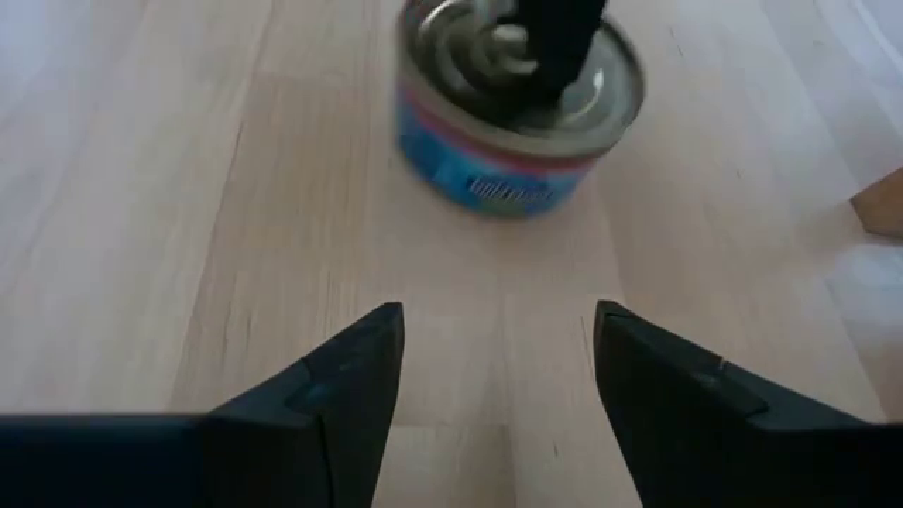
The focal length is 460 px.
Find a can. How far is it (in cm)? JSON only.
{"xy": [505, 161], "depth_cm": 15.3}
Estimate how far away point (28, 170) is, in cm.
14.9
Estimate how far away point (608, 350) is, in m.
0.096
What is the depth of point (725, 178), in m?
0.213
